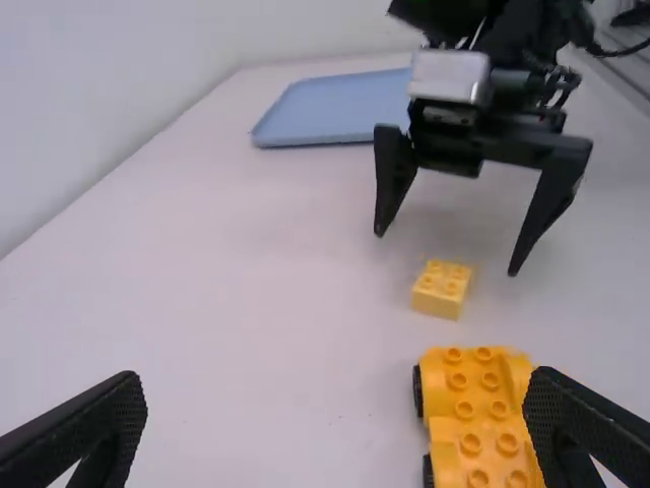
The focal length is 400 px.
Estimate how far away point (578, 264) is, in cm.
29.1
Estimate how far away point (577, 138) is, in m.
0.23
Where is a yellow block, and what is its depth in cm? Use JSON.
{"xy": [441, 287], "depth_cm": 26.7}
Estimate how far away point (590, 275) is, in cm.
28.3
